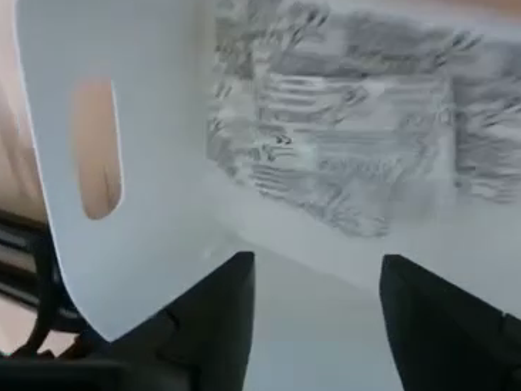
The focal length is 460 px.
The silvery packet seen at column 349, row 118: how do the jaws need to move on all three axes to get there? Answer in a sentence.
1.8 cm to the right, 2.2 cm up and 7.5 cm forward to get there.
